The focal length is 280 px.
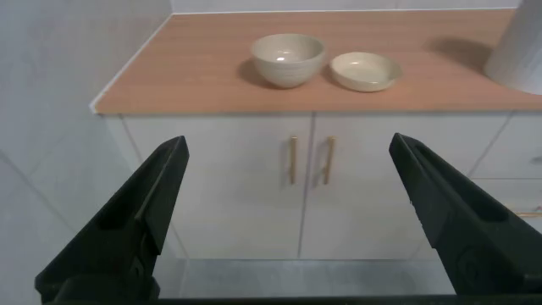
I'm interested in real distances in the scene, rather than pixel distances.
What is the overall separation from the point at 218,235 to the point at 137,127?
453 millimetres

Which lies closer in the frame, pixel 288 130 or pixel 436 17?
pixel 288 130

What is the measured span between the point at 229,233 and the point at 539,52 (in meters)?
0.818

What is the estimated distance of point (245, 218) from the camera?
0.771 metres

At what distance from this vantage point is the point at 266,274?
1.001 m

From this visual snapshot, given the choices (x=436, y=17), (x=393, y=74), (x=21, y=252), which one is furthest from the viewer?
(x=436, y=17)

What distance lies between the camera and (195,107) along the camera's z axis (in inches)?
19.49

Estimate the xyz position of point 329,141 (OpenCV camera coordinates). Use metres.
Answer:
(0.113, -0.027, 0.532)

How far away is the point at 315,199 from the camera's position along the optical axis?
2.258 ft

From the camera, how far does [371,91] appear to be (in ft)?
1.665

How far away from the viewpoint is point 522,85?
522 mm

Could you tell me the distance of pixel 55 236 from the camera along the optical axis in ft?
1.418

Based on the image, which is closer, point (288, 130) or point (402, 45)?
point (288, 130)

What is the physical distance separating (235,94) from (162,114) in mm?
140

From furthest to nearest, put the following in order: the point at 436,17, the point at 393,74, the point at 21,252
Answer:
1. the point at 436,17
2. the point at 393,74
3. the point at 21,252

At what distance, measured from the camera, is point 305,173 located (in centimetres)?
60.6

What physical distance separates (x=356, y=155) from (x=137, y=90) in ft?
1.478

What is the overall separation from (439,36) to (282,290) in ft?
3.079

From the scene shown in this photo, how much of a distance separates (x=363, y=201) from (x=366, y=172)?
0.402 feet

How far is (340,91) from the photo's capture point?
0.511 m

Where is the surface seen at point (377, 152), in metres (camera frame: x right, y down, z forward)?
(0.214, -0.008, 0.550)

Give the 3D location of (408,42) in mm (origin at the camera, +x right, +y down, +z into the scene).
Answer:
(370, -301, 731)

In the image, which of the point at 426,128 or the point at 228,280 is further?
the point at 228,280
